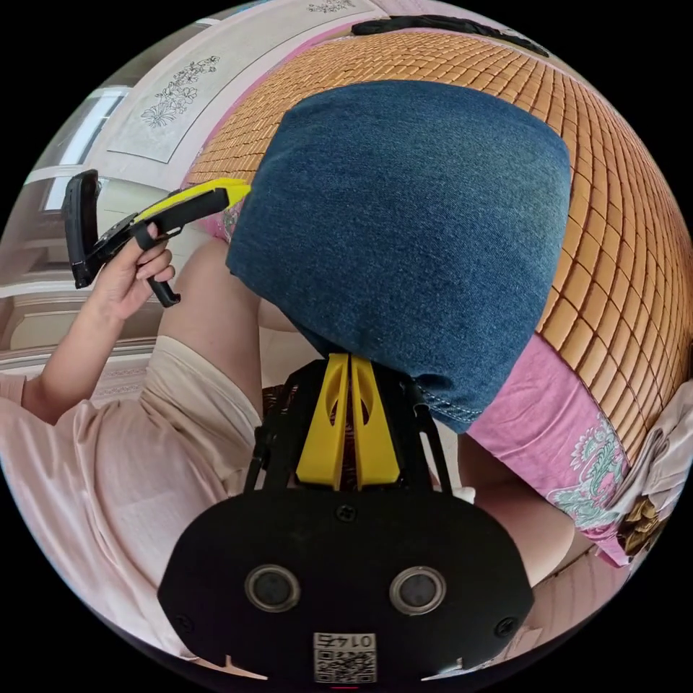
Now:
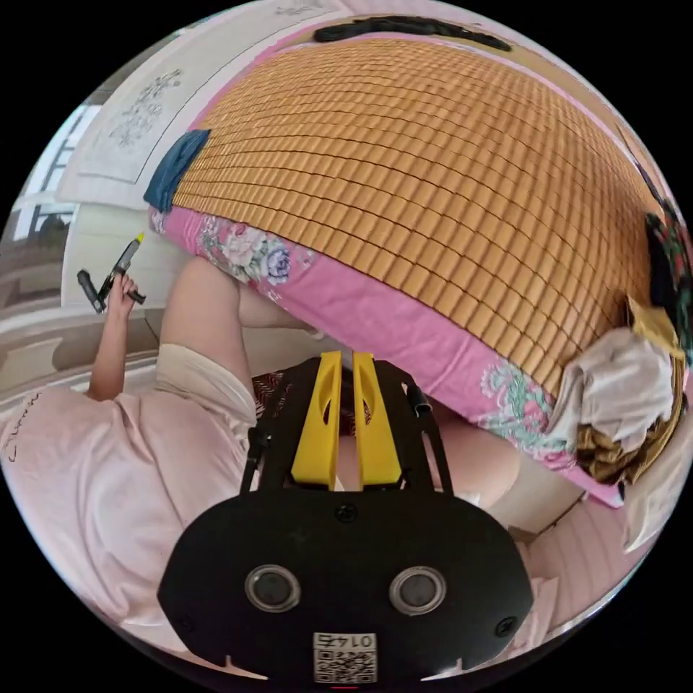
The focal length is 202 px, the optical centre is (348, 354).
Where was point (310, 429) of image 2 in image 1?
moved
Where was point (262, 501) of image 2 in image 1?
on the gripper
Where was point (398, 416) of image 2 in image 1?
on the gripper
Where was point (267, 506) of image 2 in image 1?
on the gripper
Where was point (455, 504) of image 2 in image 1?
on the gripper
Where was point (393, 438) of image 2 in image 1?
on the gripper
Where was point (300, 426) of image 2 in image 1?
on the gripper
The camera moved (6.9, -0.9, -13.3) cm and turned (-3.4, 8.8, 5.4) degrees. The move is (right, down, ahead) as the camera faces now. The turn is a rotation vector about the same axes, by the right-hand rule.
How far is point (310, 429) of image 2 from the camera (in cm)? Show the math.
Match in image 1: it moved, so can't triangulate
Depth by eye ≈ 7.3 cm
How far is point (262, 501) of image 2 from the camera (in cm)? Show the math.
Match in image 1: it moves with the camera, so can't triangulate
Depth by eye ≈ 4.5 cm
